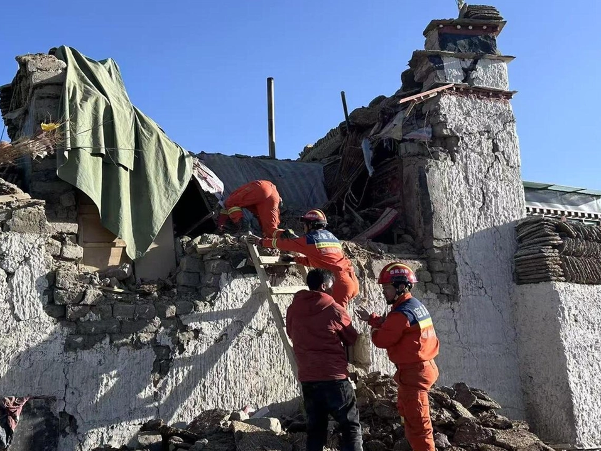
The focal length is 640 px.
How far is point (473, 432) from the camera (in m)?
5.21
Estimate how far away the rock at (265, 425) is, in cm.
550.4
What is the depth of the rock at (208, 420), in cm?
565.6
